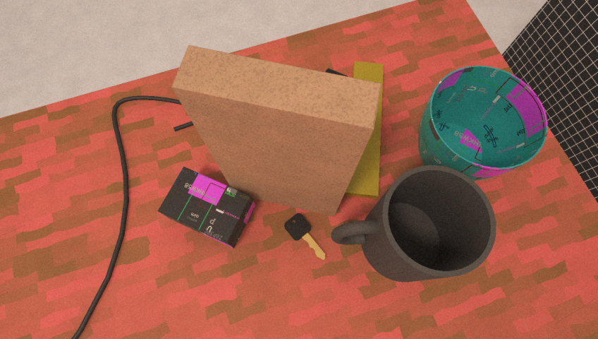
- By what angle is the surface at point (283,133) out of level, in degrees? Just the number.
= 90
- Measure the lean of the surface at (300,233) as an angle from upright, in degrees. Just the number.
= 89
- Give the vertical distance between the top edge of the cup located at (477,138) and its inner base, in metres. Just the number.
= 0.079
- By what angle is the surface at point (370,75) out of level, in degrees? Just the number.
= 0
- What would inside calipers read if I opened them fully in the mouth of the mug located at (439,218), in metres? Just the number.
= 0.073
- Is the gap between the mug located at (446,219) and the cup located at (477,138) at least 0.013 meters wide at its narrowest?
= yep
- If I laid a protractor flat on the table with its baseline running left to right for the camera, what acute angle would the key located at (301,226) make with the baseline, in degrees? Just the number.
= 51
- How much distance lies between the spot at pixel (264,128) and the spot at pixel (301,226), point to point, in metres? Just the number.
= 0.170
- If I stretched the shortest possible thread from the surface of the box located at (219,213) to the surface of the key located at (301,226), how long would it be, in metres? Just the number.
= 0.035
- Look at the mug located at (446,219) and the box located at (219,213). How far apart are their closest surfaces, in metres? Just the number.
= 0.080
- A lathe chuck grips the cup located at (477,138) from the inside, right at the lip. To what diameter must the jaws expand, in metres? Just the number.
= 0.096
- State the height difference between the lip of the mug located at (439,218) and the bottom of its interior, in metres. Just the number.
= 0.095
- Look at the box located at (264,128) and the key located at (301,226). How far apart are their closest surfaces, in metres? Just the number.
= 0.005
